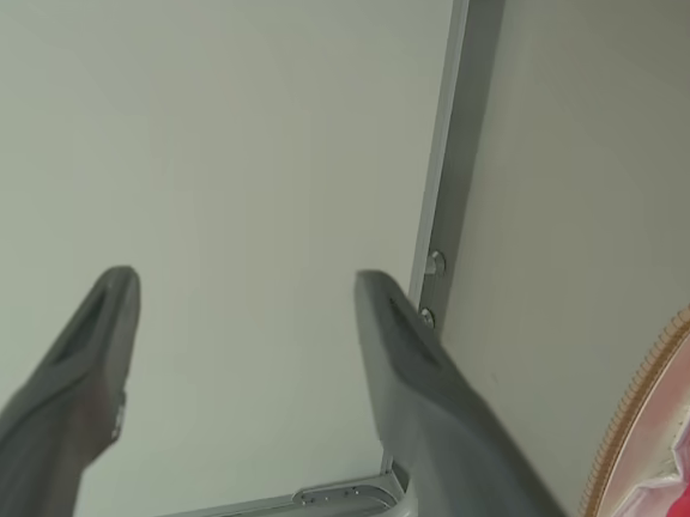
> camera to pixel <205, 308> distance pls
Use centimeters. Use a full sentence.
Looking through the camera, pixel <205, 308> is about 78.8 centimetres away.
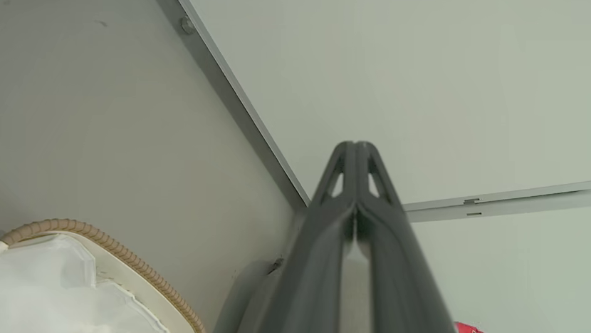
> camera to pixel <38, 332> distance pls
Use centimeters. Use a full sentence.
Looking through the camera, pixel <38, 332> is about 41.4 centimetres away.
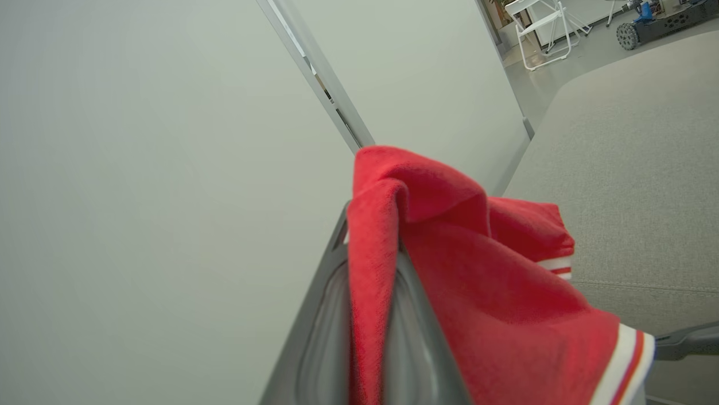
> camera to pixel <430, 57> distance pls
Use centimeters. Use a full sentence.
Looking through the camera, pixel <430, 57> is about 94.4 centimetres away.
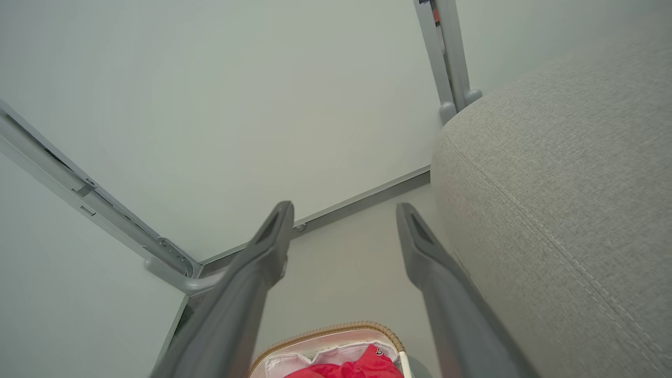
> camera to pixel <535, 304> distance pls
Use centimeters. Use a full sentence.
Looking through the camera, pixel <535, 304> is about 21.8 centimetres away.
